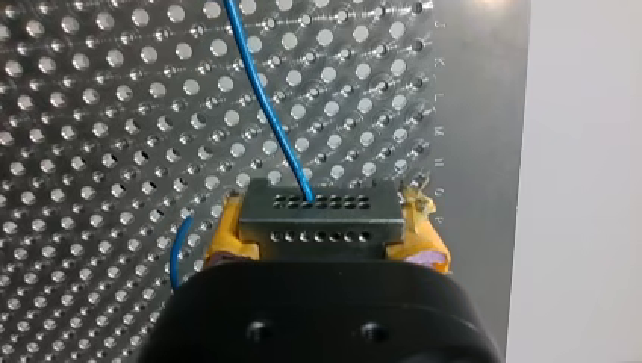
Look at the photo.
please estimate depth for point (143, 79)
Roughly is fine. 27 cm
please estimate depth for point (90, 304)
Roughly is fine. 33 cm
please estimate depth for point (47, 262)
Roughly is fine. 32 cm
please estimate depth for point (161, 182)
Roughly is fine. 29 cm
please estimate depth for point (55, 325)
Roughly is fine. 34 cm
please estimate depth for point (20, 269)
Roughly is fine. 32 cm
